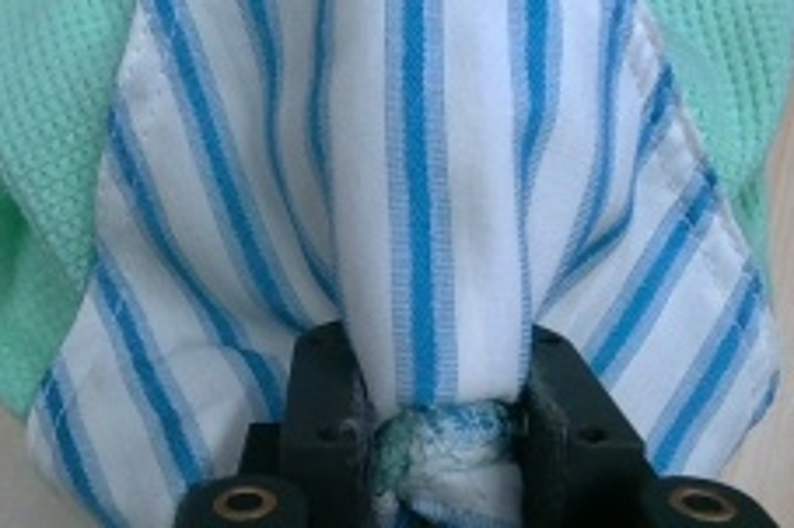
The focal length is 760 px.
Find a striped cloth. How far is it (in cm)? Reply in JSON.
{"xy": [403, 159], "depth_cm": 8.5}
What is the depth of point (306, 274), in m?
0.101
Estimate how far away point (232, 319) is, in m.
0.110
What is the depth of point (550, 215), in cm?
9.3
